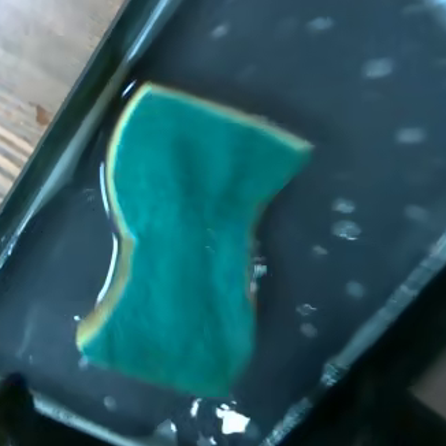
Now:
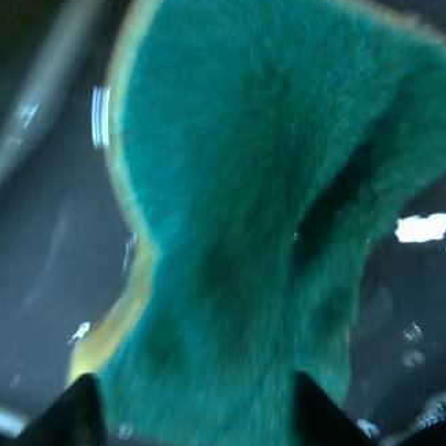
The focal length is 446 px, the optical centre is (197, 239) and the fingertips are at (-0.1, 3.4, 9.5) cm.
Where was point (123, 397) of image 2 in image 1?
[113, 347]
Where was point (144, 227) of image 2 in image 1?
[125, 227]
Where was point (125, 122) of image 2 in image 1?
[118, 169]
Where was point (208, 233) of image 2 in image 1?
[162, 227]
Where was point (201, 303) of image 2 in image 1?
[159, 268]
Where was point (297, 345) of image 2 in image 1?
[218, 298]
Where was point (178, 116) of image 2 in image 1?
[145, 165]
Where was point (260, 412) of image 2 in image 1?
[204, 352]
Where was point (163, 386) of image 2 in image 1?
[138, 332]
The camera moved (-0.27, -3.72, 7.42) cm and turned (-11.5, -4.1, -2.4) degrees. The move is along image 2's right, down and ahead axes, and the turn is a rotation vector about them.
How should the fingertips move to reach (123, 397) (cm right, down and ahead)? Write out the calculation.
In image 1: (113, 347)
Lens distortion: small
Without the rotation = (113, 347) rotated by (11.5, 4.1, 2.4) degrees = (145, 252)
Parallax in y = 252 - 397 = -145 px
Pixels from centre = 252 - 239 = 13 px
Depth = (focal length × move down - pixels from centre × move ahead) / parallax = (446 × (-3.72) - 13 × 7.42) / (-145) = (-1659.12 - 96.46) / (-145) = -1755.58 / (-145) = 12.1 cm
Right of the camera = (x - centre x) × depth / focal length = (123 - 197) × 12.1 / 446 = -2.0 cm
Down from the camera = (y - centre y) × depth / focal length = (397 - 239) × 12.1 / 446 = 4.3 cm
From the fingertips = (right, down, depth) - fingertips = (-2.0, 4.3, 12.1) - (-0.1, 3.4, 9.5) = (-1.9, 0.9, 2.6) cm
Would closing now pinch that exact spot? no
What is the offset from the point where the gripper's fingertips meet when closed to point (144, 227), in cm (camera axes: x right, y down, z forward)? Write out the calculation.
In image 1: (125, 227)
Lens distortion: small
Without the rotation = (125, 227) rotated by (11.5, 4.1, 2.4) degrees = (159, 134)
Parallax in y = 134 - 227 = -93 px
Pixels from centre = 134 - 239 = -105 px
Depth = (focal length × move down - pixels from centre × move ahead) / parallax = (446 × (-3.72) - (-105) × 7.42) / (-93) = (-1659.12 - (-779.1)) / (-93) = -880.02 / (-93) = 9.5 cm
Right of the camera = (x - centre x) × depth / focal length = (144 - 197) × 9.5 / 446 = -1.1 cm
Down from the camera = (y - centre y) × depth / focal length = (227 - 239) × 9.5 / 446 = -0.3 cm
From the fingertips = (right, down, depth) - fingertips = (-1.1, -0.3, 9.5) - (-0.1, 3.4, 9.5) = (-1.0, -3.7, 0.0) cm
Would closing now pinch that exact spot? no
